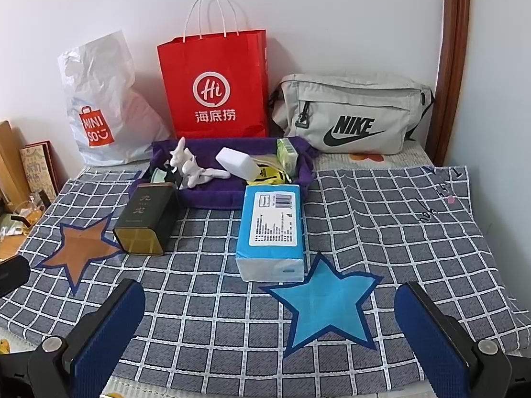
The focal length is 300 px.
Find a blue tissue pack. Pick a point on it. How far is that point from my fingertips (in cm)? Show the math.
Where the fingertips would meet: at (272, 278), depth ≈ 12.9 cm
Blue tissue pack: at (270, 237), depth ≈ 39.7 cm
Forward = object depth - fingertip depth = 39.7 - 12.9 = 26.8 cm
Right of the fingertips ≈ -0.1 cm
Down from the fingertips ≈ 1.8 cm
Straight-line distance = √(forward² + right² + down²) = √(26.8² + (-0.1)² + 1.8²) = 26.9 cm
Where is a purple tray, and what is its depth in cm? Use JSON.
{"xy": [222, 194], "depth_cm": 51.4}
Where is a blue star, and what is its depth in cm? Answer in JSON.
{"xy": [326, 302], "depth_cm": 37.0}
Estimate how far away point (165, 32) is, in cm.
63.8
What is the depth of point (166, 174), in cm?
59.7
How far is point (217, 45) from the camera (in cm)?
55.7
